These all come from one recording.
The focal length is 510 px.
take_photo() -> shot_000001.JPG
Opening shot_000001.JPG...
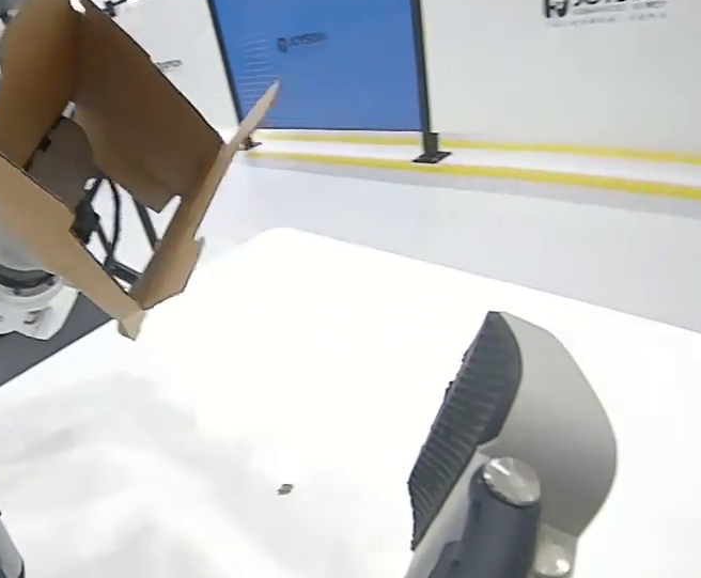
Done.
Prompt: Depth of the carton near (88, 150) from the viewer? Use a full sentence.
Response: From the lens, the carton near (88, 150) is about 245 mm away.

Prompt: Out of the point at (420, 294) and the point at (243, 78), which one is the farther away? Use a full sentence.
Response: Between the point at (243, 78) and the point at (420, 294), the one that lies farther from the camera is the point at (243, 78).

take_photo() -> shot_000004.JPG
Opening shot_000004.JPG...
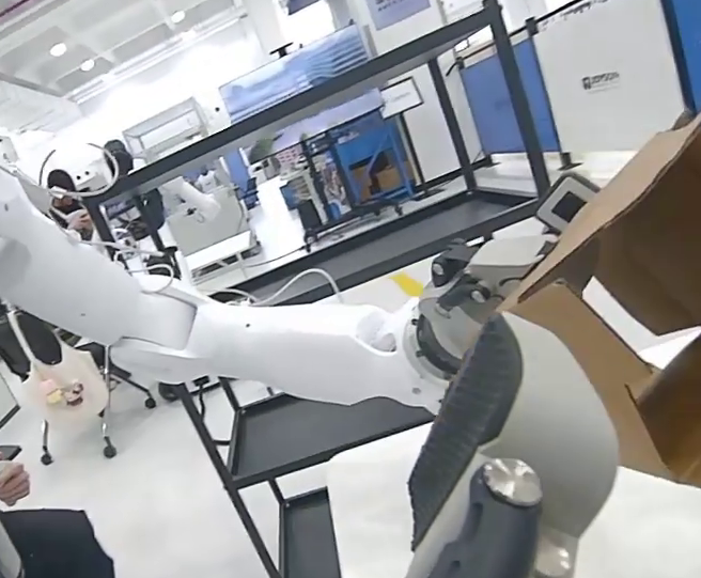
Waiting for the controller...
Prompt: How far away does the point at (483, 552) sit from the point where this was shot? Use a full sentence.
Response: The point at (483, 552) sits 72 mm from the camera.

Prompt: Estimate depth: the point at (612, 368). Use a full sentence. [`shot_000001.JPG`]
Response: Looking through the camera, the point at (612, 368) is about 497 mm away.

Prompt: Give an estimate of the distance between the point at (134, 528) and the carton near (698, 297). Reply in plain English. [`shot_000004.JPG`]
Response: Straight-line distance, the point at (134, 528) to the carton near (698, 297): 1638 mm.

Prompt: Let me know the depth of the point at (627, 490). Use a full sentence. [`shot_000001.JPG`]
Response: Relative to the camera, the point at (627, 490) sits at a depth of 398 mm.

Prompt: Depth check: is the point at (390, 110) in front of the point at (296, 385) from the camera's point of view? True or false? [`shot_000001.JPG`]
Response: False.

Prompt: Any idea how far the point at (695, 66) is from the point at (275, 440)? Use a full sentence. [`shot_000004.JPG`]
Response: The direct distance between the point at (695, 66) and the point at (275, 440) works out to 2330 mm.

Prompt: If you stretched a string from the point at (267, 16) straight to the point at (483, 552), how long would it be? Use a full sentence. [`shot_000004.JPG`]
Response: The point at (483, 552) lies at a distance from the point at (267, 16) of about 6094 mm.

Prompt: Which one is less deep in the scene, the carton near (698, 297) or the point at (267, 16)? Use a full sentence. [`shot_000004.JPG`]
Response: Of the carton near (698, 297) and the point at (267, 16), the lower depth value goes to the carton near (698, 297).

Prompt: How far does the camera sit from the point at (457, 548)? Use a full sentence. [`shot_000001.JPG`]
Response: The distance from the camera to the point at (457, 548) is 74 mm.

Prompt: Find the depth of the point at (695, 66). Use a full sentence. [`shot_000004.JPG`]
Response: As far as I can tell, the point at (695, 66) is 2332 mm from the camera.

